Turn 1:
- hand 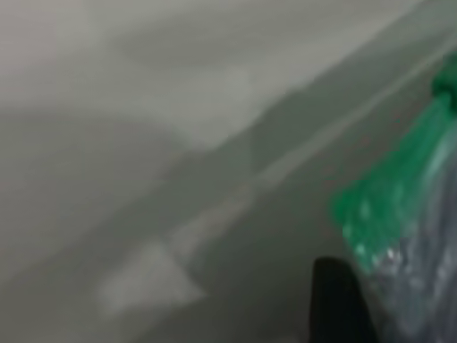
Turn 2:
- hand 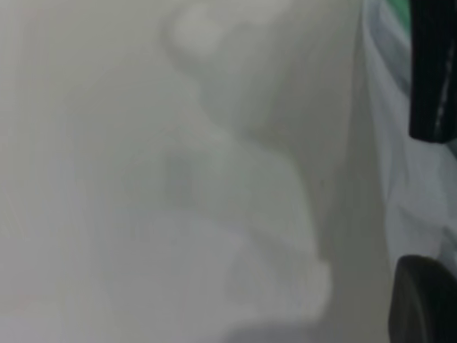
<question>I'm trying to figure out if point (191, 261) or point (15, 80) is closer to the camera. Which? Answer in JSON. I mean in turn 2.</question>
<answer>{"result": "point (191, 261)"}</answer>
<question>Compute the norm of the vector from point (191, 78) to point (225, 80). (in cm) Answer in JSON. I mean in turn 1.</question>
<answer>{"result_cm": 0.7}</answer>
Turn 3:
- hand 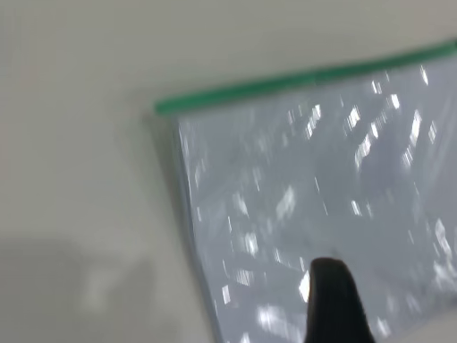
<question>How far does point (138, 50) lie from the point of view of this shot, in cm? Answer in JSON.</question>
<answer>{"result_cm": 39.0}</answer>
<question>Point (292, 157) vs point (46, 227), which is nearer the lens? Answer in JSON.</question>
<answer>{"result": "point (46, 227)"}</answer>
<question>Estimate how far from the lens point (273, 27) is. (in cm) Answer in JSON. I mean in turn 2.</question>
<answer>{"result_cm": 24.3}</answer>
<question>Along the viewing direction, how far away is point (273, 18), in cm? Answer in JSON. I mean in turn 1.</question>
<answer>{"result_cm": 11.4}</answer>
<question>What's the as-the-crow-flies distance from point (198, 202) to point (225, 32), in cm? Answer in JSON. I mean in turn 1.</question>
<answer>{"result_cm": 3.4}</answer>
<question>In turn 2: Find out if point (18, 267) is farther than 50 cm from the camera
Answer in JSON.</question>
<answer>{"result": false}</answer>
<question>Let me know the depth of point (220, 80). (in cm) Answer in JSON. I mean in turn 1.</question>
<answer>{"result_cm": 10.9}</answer>
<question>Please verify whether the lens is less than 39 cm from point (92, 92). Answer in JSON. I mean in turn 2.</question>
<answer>{"result": true}</answer>
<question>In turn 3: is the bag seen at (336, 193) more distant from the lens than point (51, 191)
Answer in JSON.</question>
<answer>{"result": true}</answer>
